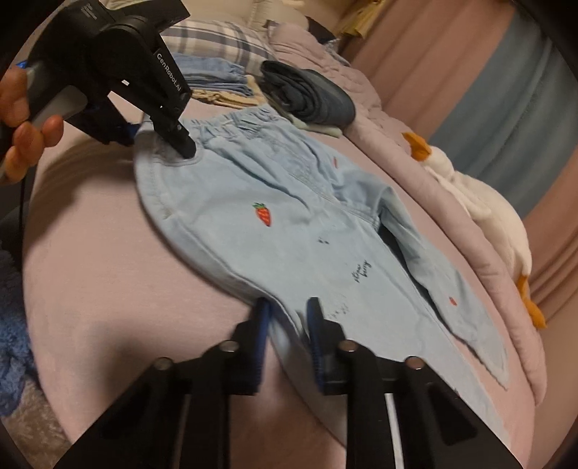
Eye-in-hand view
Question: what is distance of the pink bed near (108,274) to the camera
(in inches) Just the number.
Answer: 4.0

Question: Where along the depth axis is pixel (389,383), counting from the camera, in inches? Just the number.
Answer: 2.6

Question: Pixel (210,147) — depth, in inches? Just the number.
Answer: 8.1

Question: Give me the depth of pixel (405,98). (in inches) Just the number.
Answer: 40.3

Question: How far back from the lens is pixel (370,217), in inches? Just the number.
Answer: 10.3

